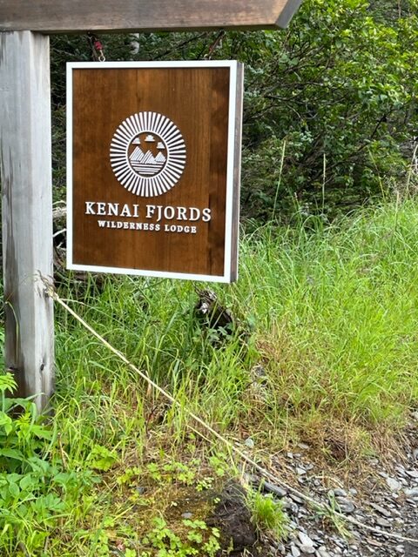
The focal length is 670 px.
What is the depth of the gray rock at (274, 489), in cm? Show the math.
Edge pixels: (262, 485), (286, 495)
Physical size ≈ 11.1 cm
Size in pixels = √((286 − 262)² + (495 − 485)²) = 26 px
Distance = focal length × physical size ÷ size in pixels = 670 × 11.1 ÷ 26 = 286.0 cm
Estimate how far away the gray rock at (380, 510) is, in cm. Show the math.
Edge pixels: (369, 503), (391, 516)
Physical size ≈ 11.4 cm
Size in pixels = √((391 − 369)² + (516 − 503)²) = 26 px
Distance = focal length × physical size ÷ size in pixels = 670 × 11.4 ÷ 26 = 293.8 cm
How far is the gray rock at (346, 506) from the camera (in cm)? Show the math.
Edge pixels: (338, 505), (354, 505)
Physical size ≈ 7.1 cm
Size in pixels = 354 − 338 = 16 px
Distance = focal length × physical size ÷ size in pixels = 670 × 7.1 ÷ 16 = 297.3 cm
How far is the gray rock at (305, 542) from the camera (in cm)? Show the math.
Edge pixels: (303, 532), (308, 553)
Physical size ≈ 8.7 cm
Size in pixels = √((308 − 303)² + (553 − 532)²) = 22 px
Distance = focal length × physical size ÷ size in pixels = 670 × 8.7 ÷ 22 = 265.0 cm
